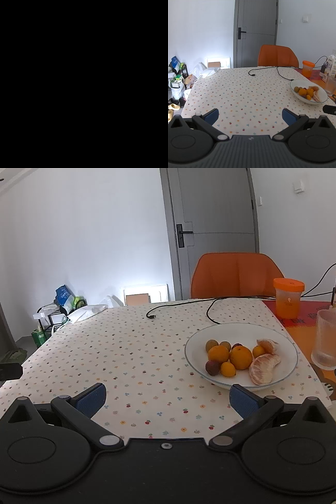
1. How much is the distance from the white bowl at pixel (195, 354) to the orange chair at pixel (236, 275) (centimeters)?
67.5
2. How far does the camera sit from the orange chair at pixel (236, 275) (centimeters)?
86.5
3. So how far away from us is the white bowl at pixel (195, 354) in this picture (centimeters)?
34.7
4. Are the camera and the orange-lidded cup at pixel (288, 297) separated by more than 60 cm? Write 1 for yes and 0 for no.
0
5. Work out which of the dark red fruit at pixel (212, 367) and the spot at pixel (243, 226) is closer to the camera.
dark red fruit at pixel (212, 367)
6. How far from the camera would you say the spot at pixel (187, 234) is (centimeters)?
163.9
7. Give the 3D distance separating the dark red fruit at pixel (212, 367) and the spot at pixel (300, 263). (in centimeters)
115.3
8. Between the spot at pixel (4, 342) and the spot at pixel (75, 386), what's closest to the camera?
spot at pixel (75, 386)
